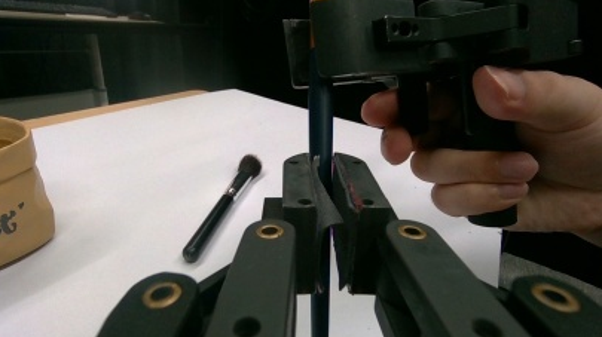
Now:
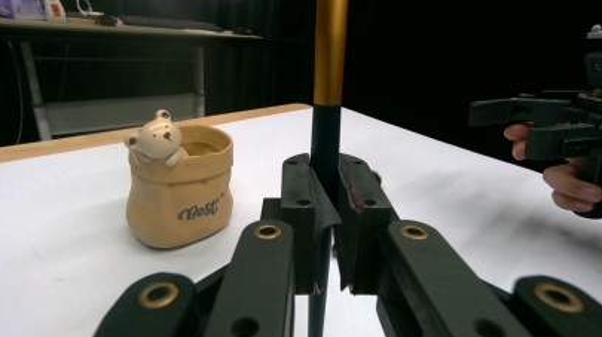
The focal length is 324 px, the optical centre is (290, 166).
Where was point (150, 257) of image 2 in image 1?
out of view
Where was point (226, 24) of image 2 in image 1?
[123, 8]
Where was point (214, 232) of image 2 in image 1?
[25, 254]
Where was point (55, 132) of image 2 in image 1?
out of view
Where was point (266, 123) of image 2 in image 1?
[146, 112]
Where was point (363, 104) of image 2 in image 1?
[279, 86]
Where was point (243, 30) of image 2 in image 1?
[140, 15]
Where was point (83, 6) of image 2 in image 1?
out of view
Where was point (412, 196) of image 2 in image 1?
hidden
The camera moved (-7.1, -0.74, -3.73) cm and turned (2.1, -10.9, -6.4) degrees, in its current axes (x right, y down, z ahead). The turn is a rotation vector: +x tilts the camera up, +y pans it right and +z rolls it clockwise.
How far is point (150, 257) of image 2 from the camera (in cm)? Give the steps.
Same point in image 1: out of view, so can't triangulate
Estimated depth ~ 24.0 cm
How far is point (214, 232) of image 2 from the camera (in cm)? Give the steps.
Same point in image 1: (25, 254)
Lens distortion: small
Without the rotation = (25, 254) rotated by (-2.1, 10.9, 6.4) degrees = (106, 232)
Parallax in x = 106 - 214 = -108 px
Pixels from centre = 106 - 290 = -184 px
Depth = (focal length * move right - pixels from centre * move ahead) / parallax = (324 * (-7.1) - (-184) * (-3.73)) / (-108) = (-2300.4 - 686.32) / (-108) = -2986.72 / (-108) = 27.7 cm
